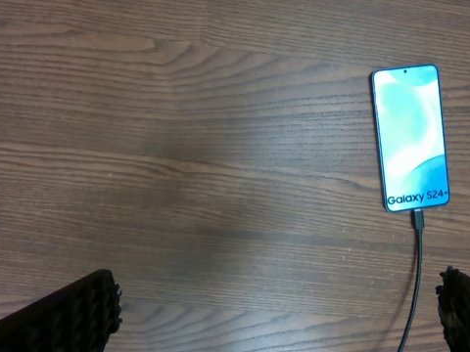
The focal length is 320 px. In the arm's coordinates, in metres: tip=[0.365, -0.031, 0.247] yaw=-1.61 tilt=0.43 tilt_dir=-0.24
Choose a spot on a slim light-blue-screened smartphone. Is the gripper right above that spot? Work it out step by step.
Slim light-blue-screened smartphone: at (405, 86)
Going straight down, the gripper lands at: (248, 198)
Offset right in the picture ≈ 0.168 m
Offset up in the picture ≈ 0.124 m
Picture right, in the arm's axes = (cos(yaw), sin(yaw)) = (cos(-1.61), sin(-1.61)) = (-0.039, -0.999)
Picture up, in the arm's axes = (-sin(yaw), cos(yaw)) = (0.999, -0.039)
Move = offset right × picture right + offset up × picture up = 0.168 × (-0.039, -0.999) + 0.124 × (0.999, -0.039) = (0.117, -0.173) m
New position = tip + move = (0.365, -0.031) + (0.117, -0.173) = (0.482, -0.204) m
Length of the move = √(0.117² + (-0.173)²) = 0.209 m
Lined up (within 0.02 m)? 0.209 ≥ 0.02, so no
